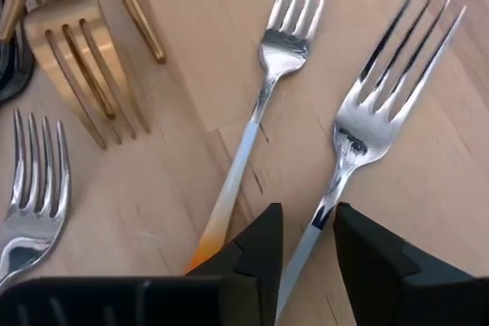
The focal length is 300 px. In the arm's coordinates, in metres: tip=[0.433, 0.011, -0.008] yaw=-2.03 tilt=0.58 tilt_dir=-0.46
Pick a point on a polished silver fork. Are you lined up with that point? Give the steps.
Polished silver fork: pixel (289, 35)
Spot straight below the gripper: (312, 214)
Error right in the picture ≈ -0.009 m
Error up in the picture ≈ 0.075 m
Picture right, in the arm's axes = (cos(yaw), sin(yaw)) = (cos(-2.03), sin(-2.03)) = (-0.443, -0.896)
Picture up, in the arm's axes = (-sin(yaw), cos(yaw)) = (0.896, -0.443)
Move = error right × picture right + error up × picture up = -0.009 × (-0.443, -0.896) + 0.075 × (0.896, -0.443) = (0.071, -0.025) m
New position = tip + move = (0.433, 0.011) + (0.071, -0.025) = (0.504, -0.014) m
Distance to move = √(0.071² + (-0.025)²) = 0.075 m
Lined up (within 0.02 m)? 0.075 ≥ 0.02, so no
